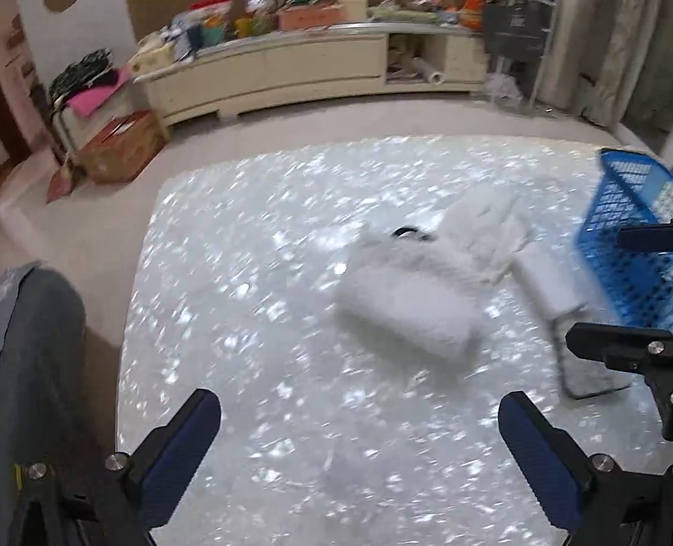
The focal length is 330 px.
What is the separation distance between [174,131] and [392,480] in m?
1.724

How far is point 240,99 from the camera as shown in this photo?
4.342 feet

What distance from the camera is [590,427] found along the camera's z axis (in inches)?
8.30

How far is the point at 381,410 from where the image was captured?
0.804ft

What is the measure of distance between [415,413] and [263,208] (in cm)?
28.7

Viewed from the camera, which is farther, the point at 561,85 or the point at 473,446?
the point at 561,85

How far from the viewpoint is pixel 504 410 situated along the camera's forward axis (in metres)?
0.093

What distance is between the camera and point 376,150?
0.457m

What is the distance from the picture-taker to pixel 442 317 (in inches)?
9.93

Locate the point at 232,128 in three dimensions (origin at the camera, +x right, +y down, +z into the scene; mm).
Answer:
(-481, -662, 1352)

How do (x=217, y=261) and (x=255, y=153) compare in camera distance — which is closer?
(x=217, y=261)

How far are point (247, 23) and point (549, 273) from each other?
1.425m

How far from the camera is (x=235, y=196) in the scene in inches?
16.17

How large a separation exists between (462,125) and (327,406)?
1.451 metres

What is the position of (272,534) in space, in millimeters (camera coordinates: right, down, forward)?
(-52, 195, 186)

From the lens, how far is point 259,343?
0.286 meters

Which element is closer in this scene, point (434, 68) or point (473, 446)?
point (473, 446)

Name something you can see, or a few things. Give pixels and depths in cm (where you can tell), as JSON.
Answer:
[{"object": "crumpled white fluffy cloth", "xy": [486, 226], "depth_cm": 33.0}, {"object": "long cream cabinet", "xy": [308, 70], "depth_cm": 128.4}, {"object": "sparkly white table", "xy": [297, 472], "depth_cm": 21.7}, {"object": "black hair tie", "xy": [411, 234]}, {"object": "cardboard box", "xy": [120, 148], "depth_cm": 107.6}, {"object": "blue plastic basket", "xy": [653, 252]}]
